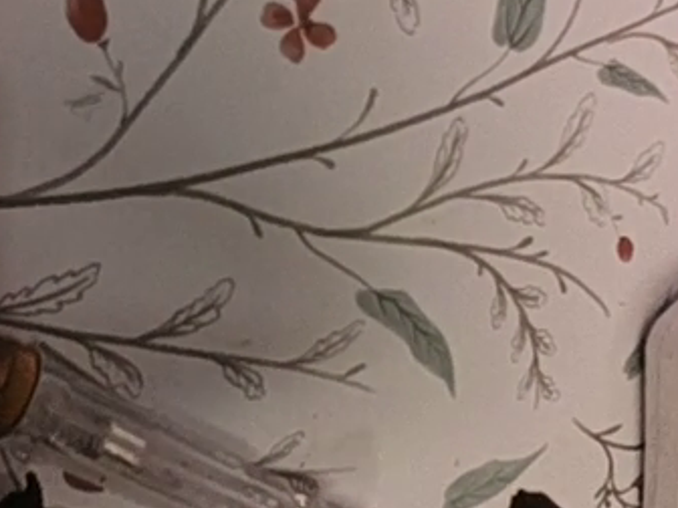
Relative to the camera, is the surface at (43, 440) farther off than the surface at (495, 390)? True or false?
false
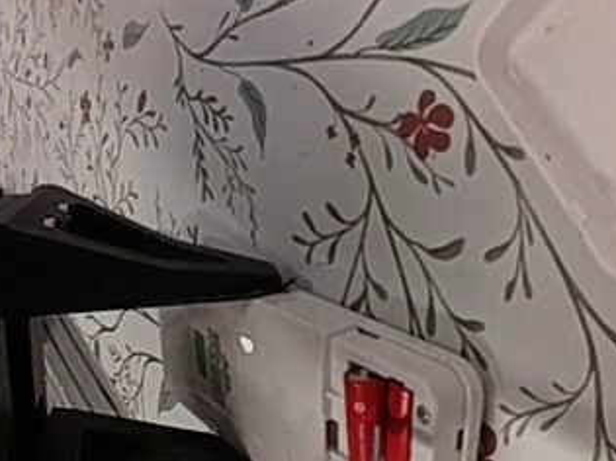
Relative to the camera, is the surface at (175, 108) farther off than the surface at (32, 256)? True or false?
true
